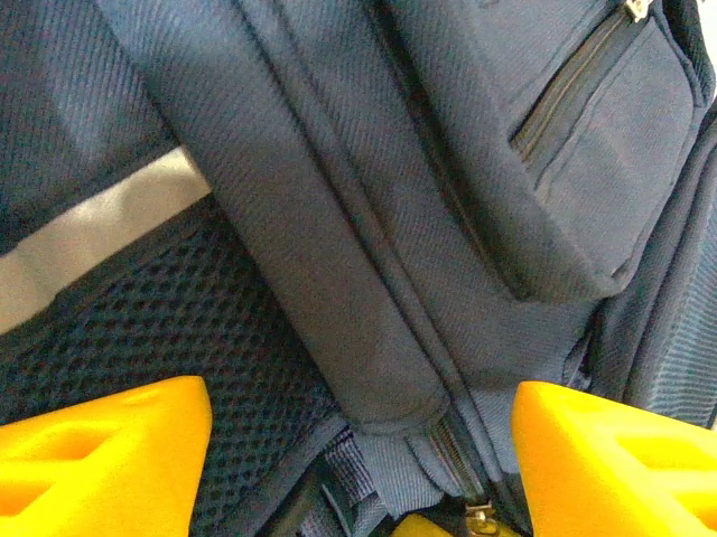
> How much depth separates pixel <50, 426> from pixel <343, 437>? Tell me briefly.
It's 0.055m deeper.
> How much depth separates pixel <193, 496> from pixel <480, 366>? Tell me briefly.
It's 0.032m deeper.
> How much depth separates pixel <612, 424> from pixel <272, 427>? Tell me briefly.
It's 0.043m deeper.
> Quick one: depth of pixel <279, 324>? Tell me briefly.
Approximately 0.117m.
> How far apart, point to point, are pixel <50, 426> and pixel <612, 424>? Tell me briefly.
Around 0.091m.
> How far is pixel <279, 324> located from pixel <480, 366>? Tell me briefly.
0.055m
